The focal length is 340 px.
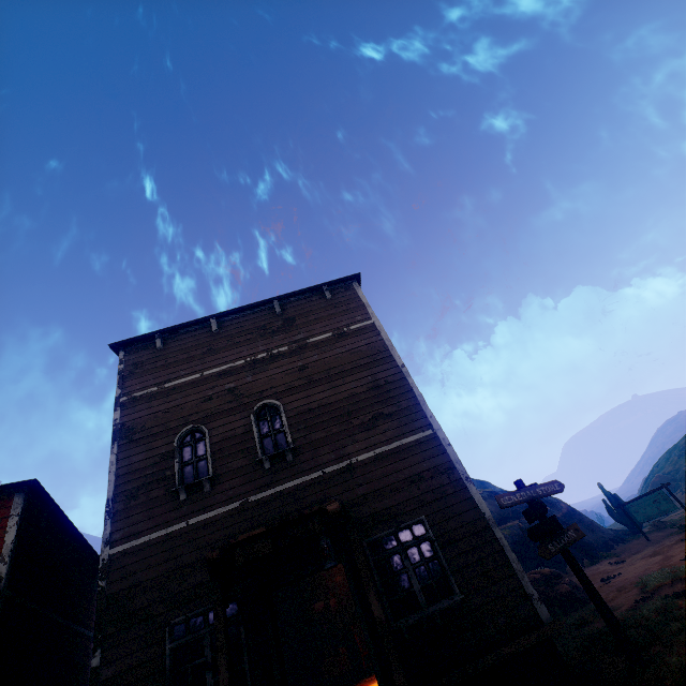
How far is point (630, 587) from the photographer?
11.2 meters

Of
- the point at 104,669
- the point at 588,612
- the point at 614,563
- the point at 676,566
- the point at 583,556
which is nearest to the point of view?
the point at 104,669

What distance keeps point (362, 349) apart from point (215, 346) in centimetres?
462

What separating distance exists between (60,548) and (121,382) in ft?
16.0

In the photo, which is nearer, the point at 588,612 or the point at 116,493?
the point at 116,493

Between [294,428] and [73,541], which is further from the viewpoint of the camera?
[73,541]

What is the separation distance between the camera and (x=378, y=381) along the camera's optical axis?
9594 millimetres

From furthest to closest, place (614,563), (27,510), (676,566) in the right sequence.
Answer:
(614,563), (676,566), (27,510)

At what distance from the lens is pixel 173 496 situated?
26.2 ft

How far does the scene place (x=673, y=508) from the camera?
19.8m

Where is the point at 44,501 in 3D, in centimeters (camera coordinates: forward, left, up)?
(864, 752, -398)

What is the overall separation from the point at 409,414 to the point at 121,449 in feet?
24.6

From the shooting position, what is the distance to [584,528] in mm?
25234

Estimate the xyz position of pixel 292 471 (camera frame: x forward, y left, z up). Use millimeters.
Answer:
(8180, 1214, -3055)

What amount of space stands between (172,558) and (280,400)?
13.6 feet

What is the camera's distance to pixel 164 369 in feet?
34.0

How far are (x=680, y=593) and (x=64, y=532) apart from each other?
1648 cm

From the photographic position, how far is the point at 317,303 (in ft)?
38.3

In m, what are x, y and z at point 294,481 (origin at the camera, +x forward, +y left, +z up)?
(8.01, 1.14, -3.24)

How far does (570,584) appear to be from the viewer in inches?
500

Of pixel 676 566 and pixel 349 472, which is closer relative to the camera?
pixel 349 472

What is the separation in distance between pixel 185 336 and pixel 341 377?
5413 mm

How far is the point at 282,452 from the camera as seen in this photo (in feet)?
27.6
